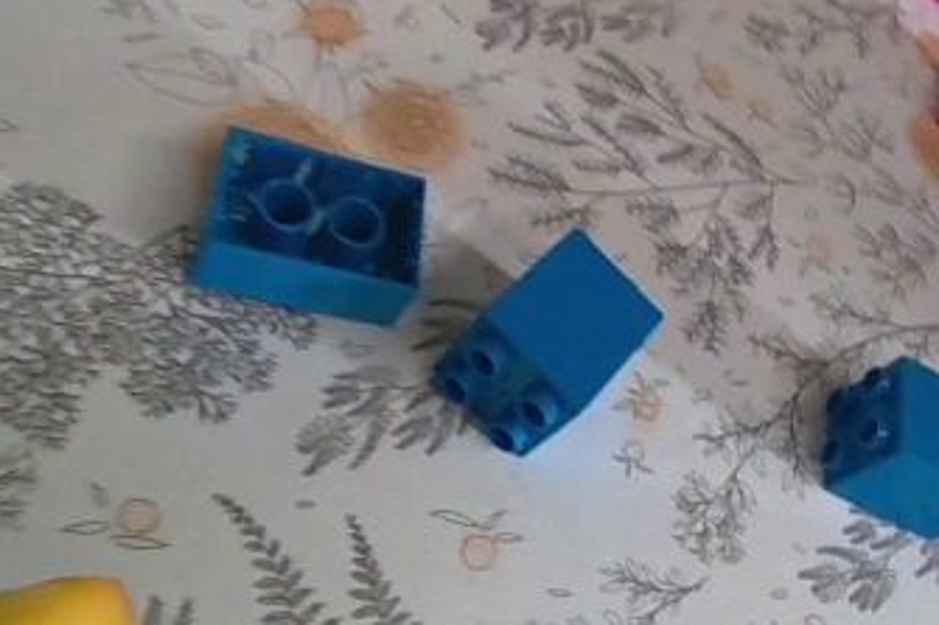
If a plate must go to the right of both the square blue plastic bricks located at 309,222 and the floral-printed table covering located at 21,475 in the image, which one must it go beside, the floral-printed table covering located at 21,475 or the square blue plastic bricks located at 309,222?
the square blue plastic bricks
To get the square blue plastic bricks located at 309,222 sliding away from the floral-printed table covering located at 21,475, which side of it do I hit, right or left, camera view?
left
